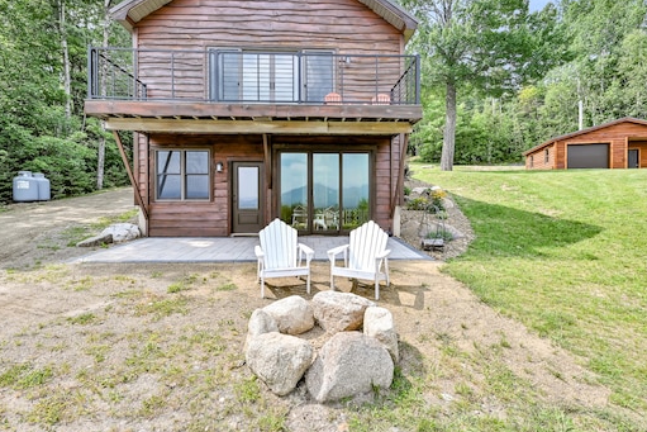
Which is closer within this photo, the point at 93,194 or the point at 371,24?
the point at 371,24

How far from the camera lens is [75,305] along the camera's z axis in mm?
4051

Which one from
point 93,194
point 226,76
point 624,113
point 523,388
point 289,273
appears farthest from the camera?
point 624,113

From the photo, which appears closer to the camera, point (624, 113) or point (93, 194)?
point (93, 194)

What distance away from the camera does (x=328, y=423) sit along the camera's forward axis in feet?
7.33

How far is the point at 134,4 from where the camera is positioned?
7009 millimetres

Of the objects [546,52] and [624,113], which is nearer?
[546,52]

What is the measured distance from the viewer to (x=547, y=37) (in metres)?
15.5

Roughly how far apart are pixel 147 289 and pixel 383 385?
3592mm

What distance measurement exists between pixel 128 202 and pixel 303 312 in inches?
488

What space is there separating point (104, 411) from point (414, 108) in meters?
6.13

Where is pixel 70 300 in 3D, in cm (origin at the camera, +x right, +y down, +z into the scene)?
(-324, 108, 419)

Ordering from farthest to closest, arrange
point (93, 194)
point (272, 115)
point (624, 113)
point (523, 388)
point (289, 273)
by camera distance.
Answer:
point (624, 113) → point (93, 194) → point (272, 115) → point (289, 273) → point (523, 388)

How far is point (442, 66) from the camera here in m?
16.4

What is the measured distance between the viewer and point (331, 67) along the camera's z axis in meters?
7.71

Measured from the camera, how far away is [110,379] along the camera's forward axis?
2647 millimetres

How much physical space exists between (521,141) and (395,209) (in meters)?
32.3

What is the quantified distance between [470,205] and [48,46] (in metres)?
19.0

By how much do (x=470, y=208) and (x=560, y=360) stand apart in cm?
717

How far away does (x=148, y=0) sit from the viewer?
7.19m

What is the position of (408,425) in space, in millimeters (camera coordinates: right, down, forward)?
(576, 1404, 2197)

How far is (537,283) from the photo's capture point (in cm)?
475

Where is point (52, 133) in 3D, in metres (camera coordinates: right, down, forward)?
(-11.79, -3.62, 13.95)
